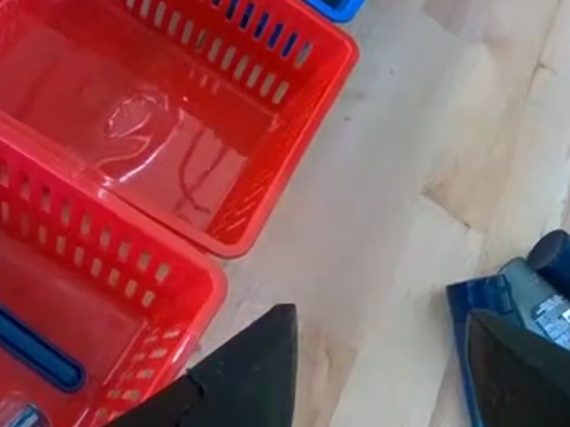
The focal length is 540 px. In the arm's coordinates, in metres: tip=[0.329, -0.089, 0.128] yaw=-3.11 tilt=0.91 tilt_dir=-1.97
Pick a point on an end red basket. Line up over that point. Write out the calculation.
End red basket: pixel (139, 54)
Where the gripper would land: (214, 407)
Error right in the image: about -0.051 m
Error up in the image: about 0.149 m
Image right, in the arm's axes = (cos(yaw), sin(yaw)) = (cos(-3.11), sin(-3.11)) = (-1.000, -0.032)
Image up, in the arm's axes = (-sin(yaw), cos(yaw)) = (0.032, -1.000)
Move = error right * image right + error up * image up = -0.051 * (-1.000, -0.032) + 0.149 * (0.032, -1.000) = (0.056, -0.147) m
Goal = tip + move = (0.329, -0.089) + (0.056, -0.147) = (0.385, -0.236) m
Length of the move = sqrt(0.056^2 + (-0.147)^2) = 0.157 m
Lined up before moving (within 0.02 m)? 0.157 >= 0.02, so no
